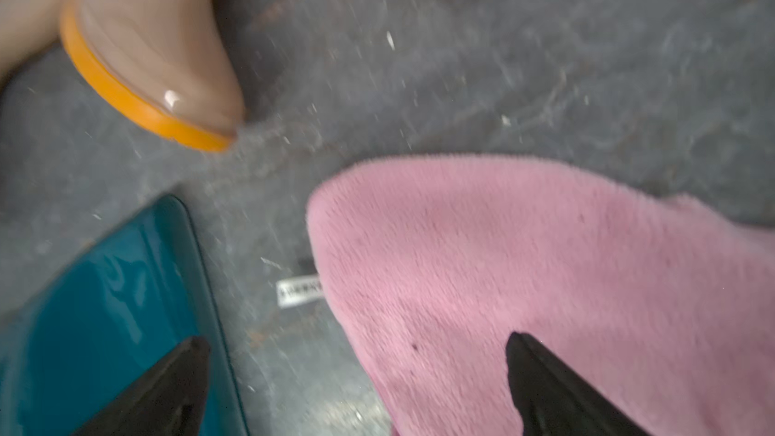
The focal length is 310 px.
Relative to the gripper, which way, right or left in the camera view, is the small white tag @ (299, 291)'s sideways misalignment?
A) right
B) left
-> B) left
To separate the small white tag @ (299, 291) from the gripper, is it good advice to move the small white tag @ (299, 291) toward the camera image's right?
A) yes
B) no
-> B) no
